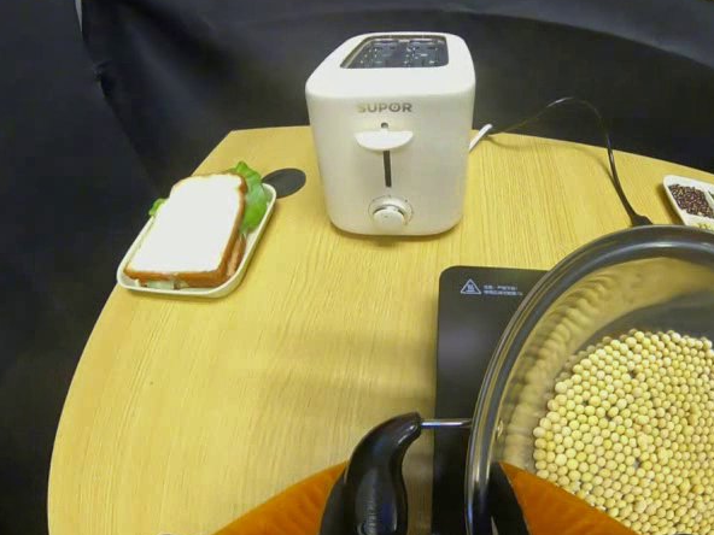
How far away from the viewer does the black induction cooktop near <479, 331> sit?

Maybe 0.220 metres.

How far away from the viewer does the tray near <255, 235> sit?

Maybe 0.346 metres.

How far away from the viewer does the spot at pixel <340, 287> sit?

Maybe 0.312 metres.

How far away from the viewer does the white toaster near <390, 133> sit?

Maybe 0.245 metres.

